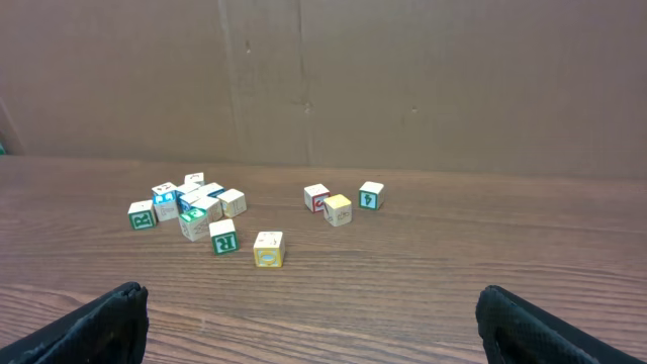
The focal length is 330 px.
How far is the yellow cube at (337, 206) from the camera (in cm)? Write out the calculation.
True size ~ 4.2 cm
Edges: (337, 195), (339, 226)
Size in pixels = sqrt((339 - 337)**2 + (226 - 195)**2) = 31 px
Distance = focal length * true size / size in pixels = 330 * 4.2 / 31 = 44.7 cm
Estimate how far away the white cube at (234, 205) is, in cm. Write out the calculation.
True size ~ 3.8 cm
Edges: (229, 190), (237, 214)
Size in pixels = sqrt((237 - 229)**2 + (214 - 190)**2) = 25 px
Distance = focal length * true size / size in pixels = 330 * 3.8 / 25 = 50.2 cm
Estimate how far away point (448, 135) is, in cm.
57.1
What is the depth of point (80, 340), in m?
0.07
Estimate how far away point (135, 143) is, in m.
0.73
